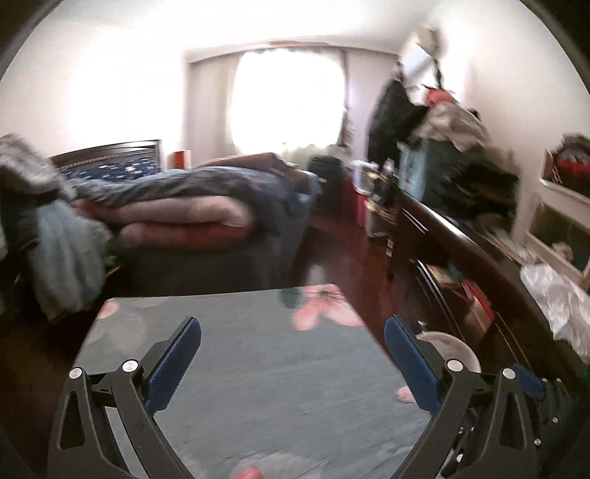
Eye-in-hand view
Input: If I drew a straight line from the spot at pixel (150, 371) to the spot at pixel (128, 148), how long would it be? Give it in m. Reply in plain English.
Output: Roughly 2.89 m in a straight line.
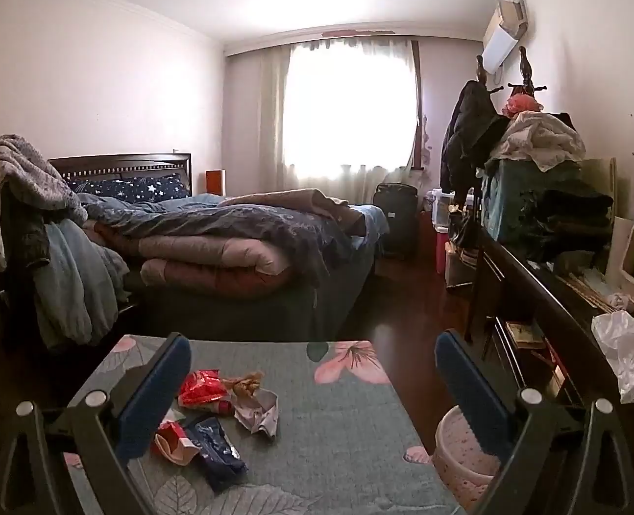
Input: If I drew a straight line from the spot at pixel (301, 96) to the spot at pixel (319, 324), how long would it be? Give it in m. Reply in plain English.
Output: Roughly 2.96 m in a straight line.
